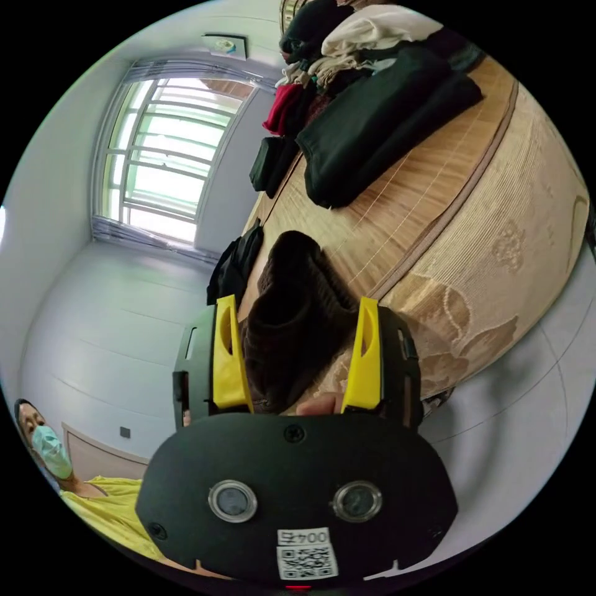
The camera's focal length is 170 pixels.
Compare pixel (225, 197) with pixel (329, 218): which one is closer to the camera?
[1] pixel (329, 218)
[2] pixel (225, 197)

[1] pixel (329, 218)

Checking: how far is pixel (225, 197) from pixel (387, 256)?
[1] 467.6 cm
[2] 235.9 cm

[2] 235.9 cm

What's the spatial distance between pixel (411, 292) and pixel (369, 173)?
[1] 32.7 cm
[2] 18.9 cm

[2] 18.9 cm

